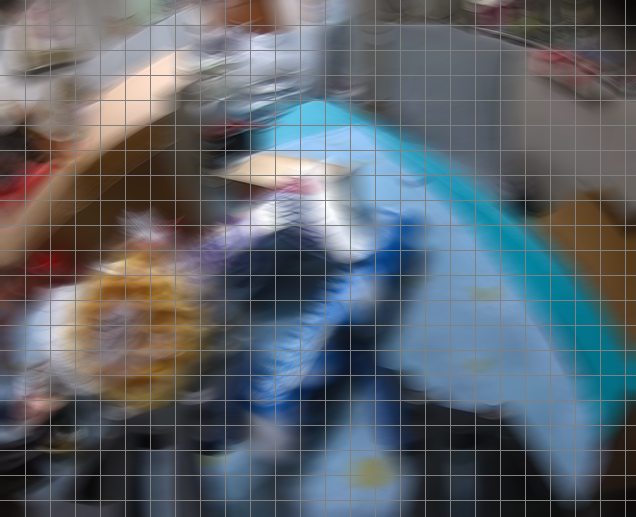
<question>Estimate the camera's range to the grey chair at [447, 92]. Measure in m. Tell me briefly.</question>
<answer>Its depth is about 0.601 meters.</answer>
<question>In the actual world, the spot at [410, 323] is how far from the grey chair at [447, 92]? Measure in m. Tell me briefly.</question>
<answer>Approximately 0.793 meters.</answer>
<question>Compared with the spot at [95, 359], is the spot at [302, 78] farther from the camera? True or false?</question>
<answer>true</answer>
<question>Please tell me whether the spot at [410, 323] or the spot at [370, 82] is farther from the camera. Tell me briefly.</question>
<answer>The spot at [370, 82] is further.</answer>
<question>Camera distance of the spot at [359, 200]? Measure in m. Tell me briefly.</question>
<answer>The camera is 0.201 meters from the spot at [359, 200].</answer>
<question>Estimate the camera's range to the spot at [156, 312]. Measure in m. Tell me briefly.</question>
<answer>Roughly 0.109 meters from the viewpoint.</answer>
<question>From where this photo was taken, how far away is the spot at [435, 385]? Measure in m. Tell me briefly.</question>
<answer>That's 0.100 meters.</answer>
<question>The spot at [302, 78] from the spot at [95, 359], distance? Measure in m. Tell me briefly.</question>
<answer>Roughly 0.739 meters in a straight line.</answer>
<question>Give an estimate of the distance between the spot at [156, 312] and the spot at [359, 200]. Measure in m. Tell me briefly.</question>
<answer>Estimated: 0.161 meters.</answer>
